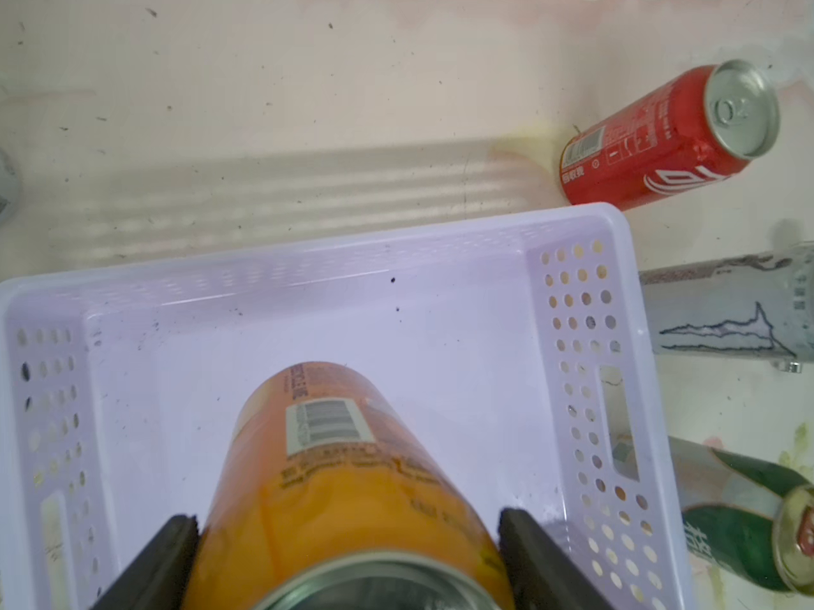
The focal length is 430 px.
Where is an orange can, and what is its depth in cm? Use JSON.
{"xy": [348, 566], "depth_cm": 6.2}
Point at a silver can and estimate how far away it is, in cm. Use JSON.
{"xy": [799, 306], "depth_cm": 20.8}
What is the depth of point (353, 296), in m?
0.300
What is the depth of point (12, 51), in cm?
26.6
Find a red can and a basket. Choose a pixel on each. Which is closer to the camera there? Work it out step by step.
Red can: pixel (688, 136), depth: about 24.5 cm
Basket: pixel (484, 316), depth: about 32.1 cm
Comparison: 24.5 < 32.1
Closer: red can
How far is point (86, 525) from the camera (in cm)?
23.3
